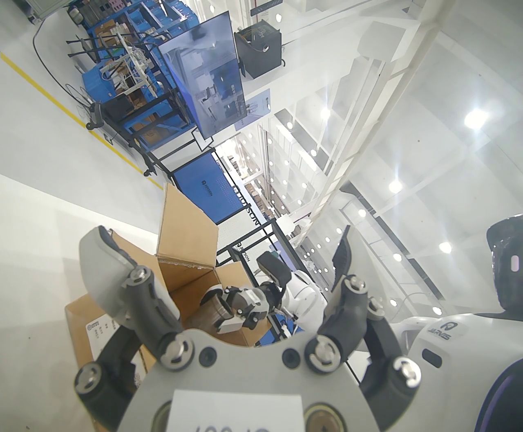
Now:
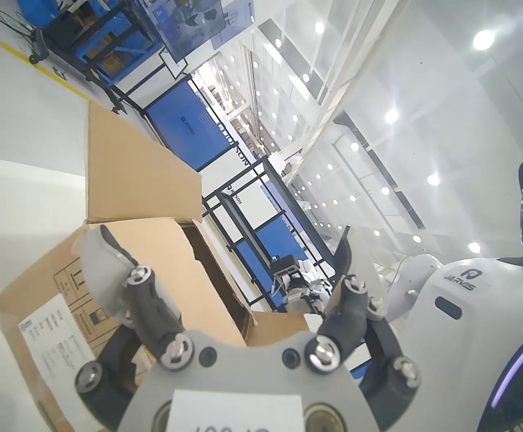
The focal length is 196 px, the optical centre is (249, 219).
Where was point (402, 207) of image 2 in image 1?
[417, 275]
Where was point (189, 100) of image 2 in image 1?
[211, 167]
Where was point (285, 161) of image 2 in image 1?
[295, 223]
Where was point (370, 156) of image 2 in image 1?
[378, 223]
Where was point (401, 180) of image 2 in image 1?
[412, 247]
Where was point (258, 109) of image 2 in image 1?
[270, 176]
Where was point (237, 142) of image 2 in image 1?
[249, 204]
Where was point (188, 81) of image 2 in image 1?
[212, 152]
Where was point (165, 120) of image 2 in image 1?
[189, 182]
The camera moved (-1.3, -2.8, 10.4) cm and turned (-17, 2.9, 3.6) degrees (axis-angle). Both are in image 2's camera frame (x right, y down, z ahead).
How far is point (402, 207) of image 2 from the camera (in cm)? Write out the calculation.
Match in image 1: (417, 275)
Lens distortion: too large to triangulate
Depth ≈ 536.9 cm
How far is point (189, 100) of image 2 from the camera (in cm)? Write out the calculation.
Match in image 1: (211, 167)
Lens distortion: small
With the camera's turn undone = (211, 167) rotated by (17, -2.9, -3.6) degrees = (189, 99)
Shift in y = 99 − 100 = -1 px, too small to triangulate
Depth ≈ 329.4 cm
